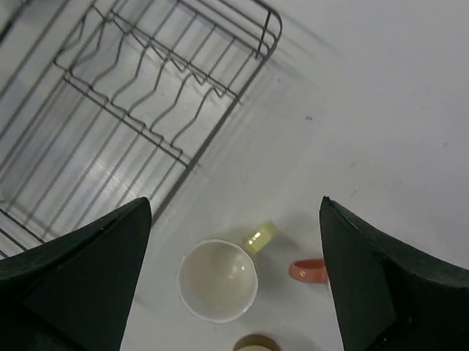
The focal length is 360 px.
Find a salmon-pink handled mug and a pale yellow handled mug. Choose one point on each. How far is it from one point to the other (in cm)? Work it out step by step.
Salmon-pink handled mug: at (305, 270), depth ≈ 38.0 cm
Pale yellow handled mug: at (218, 281), depth ≈ 42.9 cm
Difference across the image ≈ 10.1 cm
Depth difference = 42.9 - 38.0 = 4.9 cm
Distance = √(difference across the image² + depth difference²) = √(10.1² + 4.9²) = 11.2 cm
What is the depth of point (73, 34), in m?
0.49
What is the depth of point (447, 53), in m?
0.46
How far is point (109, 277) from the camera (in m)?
0.11
